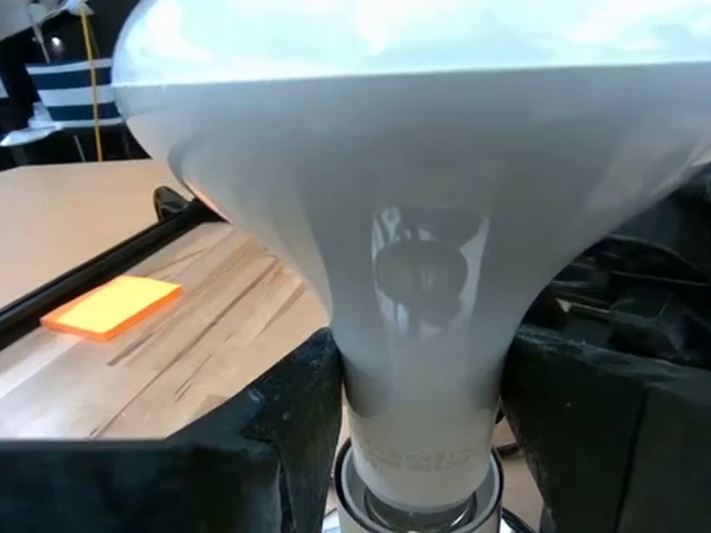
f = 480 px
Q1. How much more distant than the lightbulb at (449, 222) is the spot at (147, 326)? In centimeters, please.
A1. 29.0

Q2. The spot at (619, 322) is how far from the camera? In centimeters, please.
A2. 17.3

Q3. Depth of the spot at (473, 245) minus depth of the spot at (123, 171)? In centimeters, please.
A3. -82.8

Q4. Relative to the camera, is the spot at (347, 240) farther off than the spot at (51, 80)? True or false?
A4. False

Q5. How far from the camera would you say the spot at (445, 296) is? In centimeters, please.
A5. 7.4

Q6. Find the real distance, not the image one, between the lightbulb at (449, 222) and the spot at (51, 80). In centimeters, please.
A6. 254.7

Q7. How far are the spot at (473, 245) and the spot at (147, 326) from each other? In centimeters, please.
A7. 33.7

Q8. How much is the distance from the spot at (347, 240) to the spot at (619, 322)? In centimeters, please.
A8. 14.4

